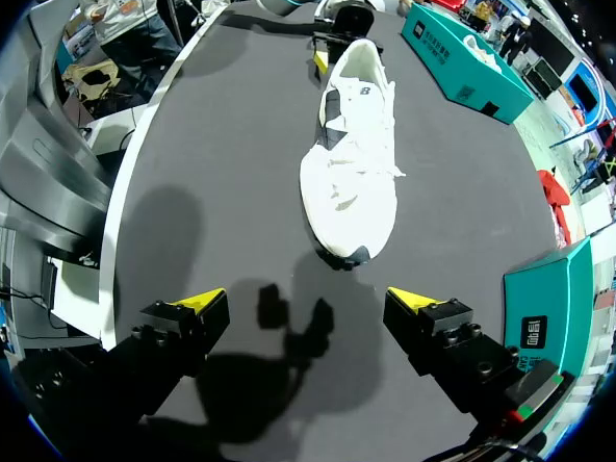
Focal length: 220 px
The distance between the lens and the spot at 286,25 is 41 centimetres.
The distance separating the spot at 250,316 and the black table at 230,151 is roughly 22 centimetres.
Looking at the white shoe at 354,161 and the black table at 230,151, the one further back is the black table.
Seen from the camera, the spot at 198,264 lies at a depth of 24 centimetres.
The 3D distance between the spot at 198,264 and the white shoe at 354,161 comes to 21 centimetres.
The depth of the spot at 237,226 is 26 centimetres.
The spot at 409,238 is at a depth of 27 centimetres.
